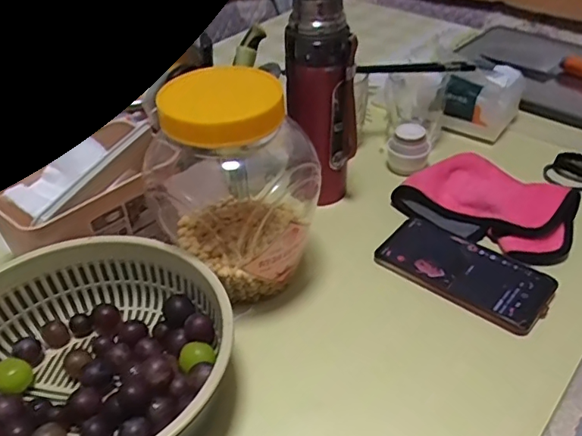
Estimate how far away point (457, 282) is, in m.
0.499
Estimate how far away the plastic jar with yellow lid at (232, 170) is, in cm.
46.5
